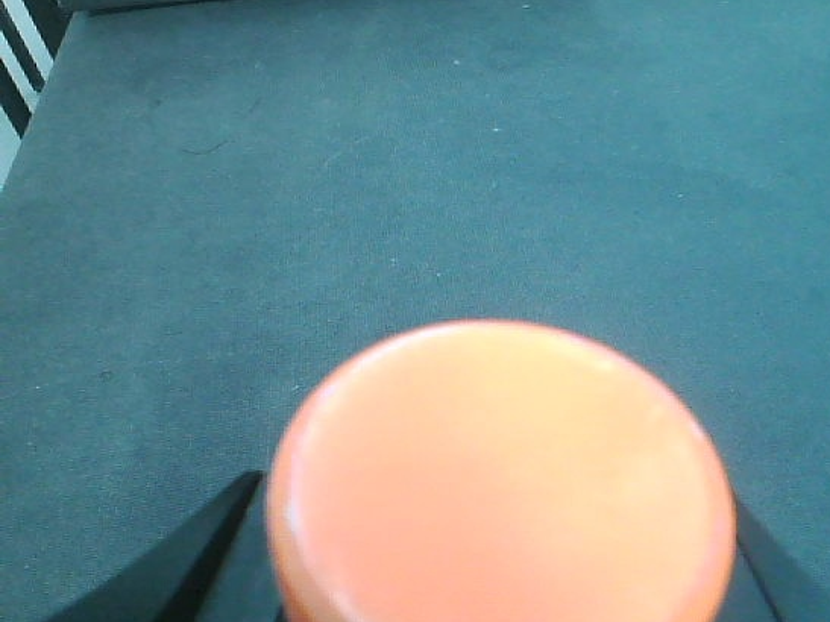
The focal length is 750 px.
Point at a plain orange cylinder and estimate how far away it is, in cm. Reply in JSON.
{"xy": [501, 496], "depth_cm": 7.7}
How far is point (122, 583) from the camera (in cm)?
8.4
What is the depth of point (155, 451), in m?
0.488
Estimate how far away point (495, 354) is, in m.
0.091
